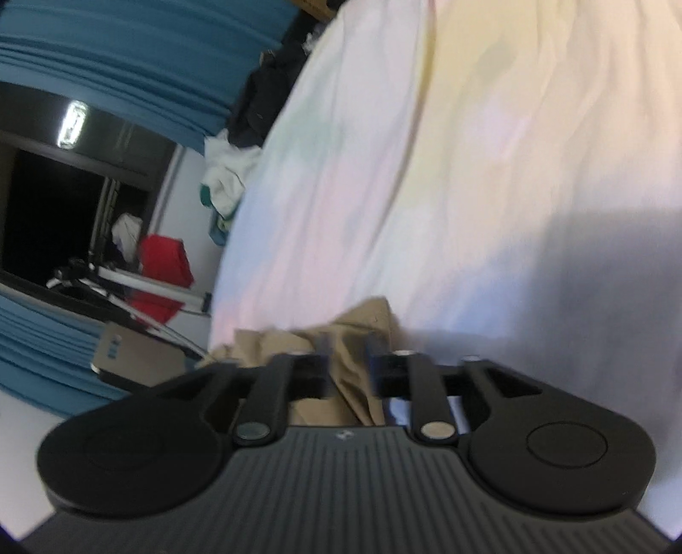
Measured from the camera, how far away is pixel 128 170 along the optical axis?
1.291 metres

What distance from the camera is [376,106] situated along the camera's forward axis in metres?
0.254

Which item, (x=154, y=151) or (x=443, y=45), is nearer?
(x=443, y=45)

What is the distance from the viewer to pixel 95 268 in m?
0.797

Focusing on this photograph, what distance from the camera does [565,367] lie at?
0.097 metres

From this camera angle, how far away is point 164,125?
3.704ft

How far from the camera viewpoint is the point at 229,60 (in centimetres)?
116.2

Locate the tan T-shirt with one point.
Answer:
[362, 337]

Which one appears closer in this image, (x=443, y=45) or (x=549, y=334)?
(x=549, y=334)

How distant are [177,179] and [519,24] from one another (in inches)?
59.95

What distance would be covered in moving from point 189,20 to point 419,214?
157.7cm

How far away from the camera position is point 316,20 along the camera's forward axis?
1.173m

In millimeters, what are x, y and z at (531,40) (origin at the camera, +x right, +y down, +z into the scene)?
(117, -144, 136)

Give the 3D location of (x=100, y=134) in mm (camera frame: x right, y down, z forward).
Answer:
(-1273, -676, 1152)

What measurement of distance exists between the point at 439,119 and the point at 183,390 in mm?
207

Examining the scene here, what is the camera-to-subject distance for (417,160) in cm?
19.8

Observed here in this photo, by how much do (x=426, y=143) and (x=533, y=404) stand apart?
0.177 meters

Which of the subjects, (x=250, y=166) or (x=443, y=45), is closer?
(x=443, y=45)
